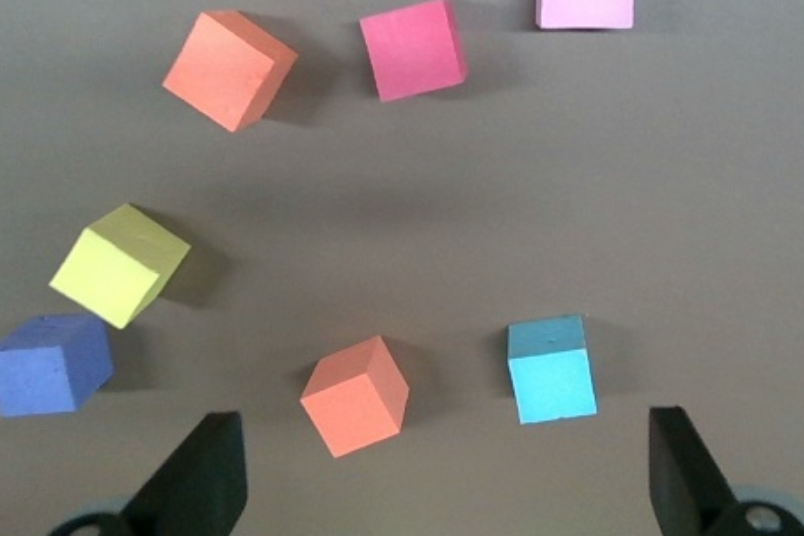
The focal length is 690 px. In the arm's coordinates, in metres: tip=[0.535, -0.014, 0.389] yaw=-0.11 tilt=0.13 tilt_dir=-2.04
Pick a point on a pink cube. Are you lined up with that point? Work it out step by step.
Pink cube: pixel (412, 41)
Spot straight below the gripper: (498, 127)
Gap right in the picture ≈ -0.056 m
Gap up in the picture ≈ 0.070 m
Picture right, in the arm's axes = (cos(yaw), sin(yaw)) = (cos(-0.11), sin(-0.11)) = (0.994, -0.110)
Picture up, in the arm's axes = (-sin(yaw), cos(yaw)) = (0.110, 0.994)
Move = gap right × picture right + gap up × picture up = -0.056 × (0.994, -0.110) + 0.070 × (0.110, 0.994) = (-0.048, 0.076) m
New position = tip + move = (0.535, -0.014) + (-0.048, 0.076) = (0.487, 0.062) m
Distance to move = √((-0.048)² + 0.076²) = 0.090 m
Lined up (within 0.02 m)? 0.090 ≥ 0.02, so no
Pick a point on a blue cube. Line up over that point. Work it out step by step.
Blue cube: pixel (551, 373)
Spot straight below the gripper: (498, 127)
Gap right in the picture ≈ 0.041 m
Gap up in the picture ≈ -0.183 m
Picture right, in the arm's axes = (cos(yaw), sin(yaw)) = (cos(-0.11), sin(-0.11)) = (0.994, -0.110)
Picture up, in the arm's axes = (-sin(yaw), cos(yaw)) = (0.110, 0.994)
Move = gap right × picture right + gap up × picture up = 0.041 × (0.994, -0.110) + (-0.183) × (0.110, 0.994) = (0.021, -0.186) m
New position = tip + move = (0.535, -0.014) + (0.021, -0.186) = (0.556, -0.200) m
Distance to move = √(0.021² + (-0.186)²) = 0.187 m
Lined up to begin with (within 0.02 m)? 0.187 ≥ 0.02, so no
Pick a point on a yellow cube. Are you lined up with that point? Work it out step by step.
Yellow cube: pixel (125, 258)
Spot straight below the gripper: (498, 127)
Gap right in the picture ≈ -0.280 m
Gap up in the picture ≈ -0.088 m
Picture right, in the arm's axes = (cos(yaw), sin(yaw)) = (cos(-0.11), sin(-0.11)) = (0.994, -0.110)
Picture up, in the arm's axes = (-sin(yaw), cos(yaw)) = (0.110, 0.994)
Move = gap right × picture right + gap up × picture up = -0.280 × (0.994, -0.110) + (-0.088) × (0.110, 0.994) = (-0.288, -0.057) m
New position = tip + move = (0.535, -0.014) + (-0.288, -0.057) = (0.247, -0.071) m
Distance to move = √((-0.288)² + (-0.057)²) = 0.294 m
Lined up (within 0.02 m)? 0.294 ≥ 0.02, so no
